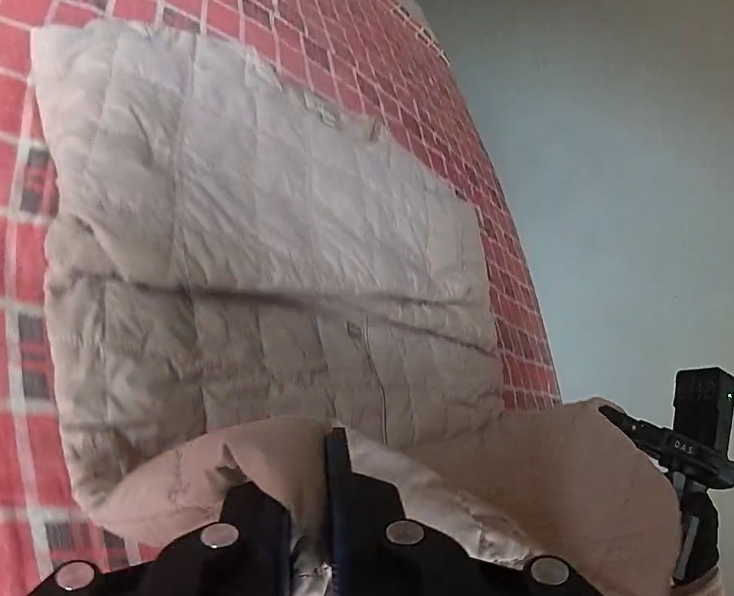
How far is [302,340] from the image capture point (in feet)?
0.990

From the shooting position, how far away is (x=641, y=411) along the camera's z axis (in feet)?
3.483

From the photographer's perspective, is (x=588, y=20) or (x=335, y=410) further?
(x=588, y=20)

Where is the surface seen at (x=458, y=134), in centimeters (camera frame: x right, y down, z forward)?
(17.3, -29.9, 81.8)

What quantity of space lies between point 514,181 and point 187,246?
52.09 inches

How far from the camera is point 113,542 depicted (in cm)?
17.1

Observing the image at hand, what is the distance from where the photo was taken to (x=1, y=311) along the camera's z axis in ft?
0.553

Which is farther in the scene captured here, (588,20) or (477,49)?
(477,49)

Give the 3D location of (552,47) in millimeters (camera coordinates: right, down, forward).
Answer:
(656, -852, 1365)

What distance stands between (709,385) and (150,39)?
1.965ft

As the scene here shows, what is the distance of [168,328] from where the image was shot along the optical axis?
0.718 ft

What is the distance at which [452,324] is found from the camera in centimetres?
46.8

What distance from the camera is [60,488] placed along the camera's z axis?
162mm

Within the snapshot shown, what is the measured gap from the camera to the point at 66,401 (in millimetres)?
170

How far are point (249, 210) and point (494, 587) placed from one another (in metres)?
0.285

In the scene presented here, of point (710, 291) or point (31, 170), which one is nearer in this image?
point (31, 170)

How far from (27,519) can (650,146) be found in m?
1.477

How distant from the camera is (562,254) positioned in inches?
50.08

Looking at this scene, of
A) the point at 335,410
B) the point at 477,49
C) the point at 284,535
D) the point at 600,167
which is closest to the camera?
the point at 284,535

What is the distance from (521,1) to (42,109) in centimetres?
179.4

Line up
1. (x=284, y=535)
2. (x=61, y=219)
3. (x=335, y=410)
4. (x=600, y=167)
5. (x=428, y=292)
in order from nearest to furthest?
1. (x=284, y=535)
2. (x=61, y=219)
3. (x=335, y=410)
4. (x=428, y=292)
5. (x=600, y=167)

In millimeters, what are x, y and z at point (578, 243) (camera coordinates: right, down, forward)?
(605, -158, 1245)

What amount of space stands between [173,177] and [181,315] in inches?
3.67
